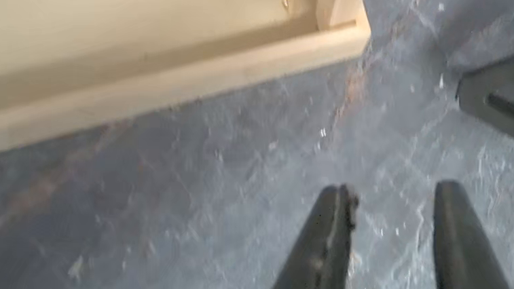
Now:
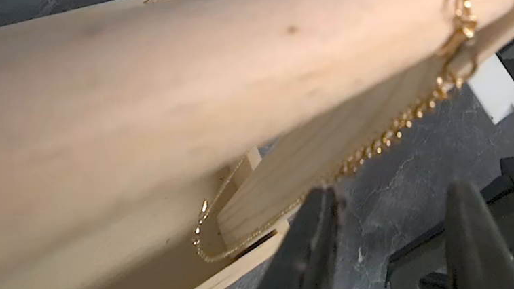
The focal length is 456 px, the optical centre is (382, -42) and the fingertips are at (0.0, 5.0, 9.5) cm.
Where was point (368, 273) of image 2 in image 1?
[445, 96]
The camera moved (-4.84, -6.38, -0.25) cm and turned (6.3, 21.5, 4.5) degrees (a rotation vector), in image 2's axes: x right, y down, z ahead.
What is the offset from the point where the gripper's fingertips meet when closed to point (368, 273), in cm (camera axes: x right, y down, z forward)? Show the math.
Match in image 1: (445, 96)
Lens distortion: small, but non-square pixels can throw off triangulation
Depth ≈ 26.9 cm
Right of the camera ≈ -0.8 cm
Down from the camera ≈ 17.5 cm
Offset = (right, down, depth) − fingertips = (-0.8, 17.5, 26.9) − (0.0, 5.0, 9.5) = (-0.8, 12.5, 17.4) cm
Would the fingertips close on that exact spot? no
